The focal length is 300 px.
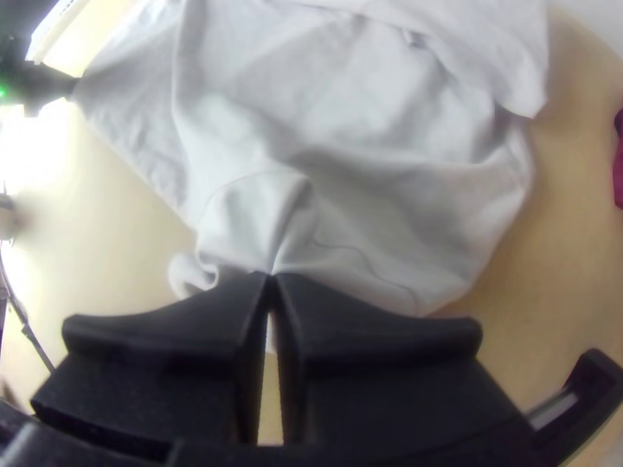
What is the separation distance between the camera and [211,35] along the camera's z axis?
27.3 centimetres

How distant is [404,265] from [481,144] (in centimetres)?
11.2

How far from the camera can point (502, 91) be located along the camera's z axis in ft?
0.630

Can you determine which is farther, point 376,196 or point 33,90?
point 33,90

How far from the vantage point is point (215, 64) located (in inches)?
10.38

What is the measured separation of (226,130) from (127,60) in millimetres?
238

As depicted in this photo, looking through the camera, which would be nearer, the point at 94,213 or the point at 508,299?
the point at 508,299

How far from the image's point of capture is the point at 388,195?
0.191 metres

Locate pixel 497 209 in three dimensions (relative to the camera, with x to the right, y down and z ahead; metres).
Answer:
(0.134, -0.013, 0.183)

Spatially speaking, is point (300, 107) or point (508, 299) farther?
point (300, 107)

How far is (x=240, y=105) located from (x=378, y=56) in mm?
136

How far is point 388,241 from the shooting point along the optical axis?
0.592ft

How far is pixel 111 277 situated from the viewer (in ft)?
0.814

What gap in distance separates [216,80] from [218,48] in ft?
0.160

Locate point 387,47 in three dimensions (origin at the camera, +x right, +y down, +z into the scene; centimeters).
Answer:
(7.6, -16.8, 23.0)

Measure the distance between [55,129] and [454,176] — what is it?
50.6 cm

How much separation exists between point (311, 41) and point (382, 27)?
74 millimetres

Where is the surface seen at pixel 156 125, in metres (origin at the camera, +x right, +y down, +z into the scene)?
(-0.159, -0.110, 0.262)

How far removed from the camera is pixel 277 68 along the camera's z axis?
9.80 inches

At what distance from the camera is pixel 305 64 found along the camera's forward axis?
0.808 feet

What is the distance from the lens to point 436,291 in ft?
0.562
